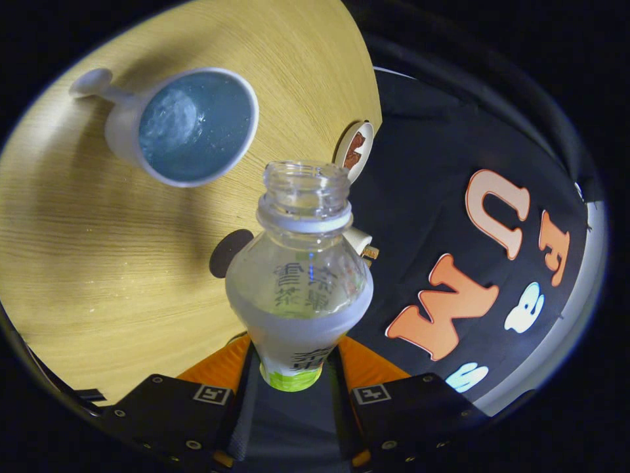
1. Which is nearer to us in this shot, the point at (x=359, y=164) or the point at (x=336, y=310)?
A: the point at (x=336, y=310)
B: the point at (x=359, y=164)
A
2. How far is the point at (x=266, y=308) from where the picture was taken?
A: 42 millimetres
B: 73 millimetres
B
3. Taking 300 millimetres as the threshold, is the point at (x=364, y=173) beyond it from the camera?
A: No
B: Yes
B
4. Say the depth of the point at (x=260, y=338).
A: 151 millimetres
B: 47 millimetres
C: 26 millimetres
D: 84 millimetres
D
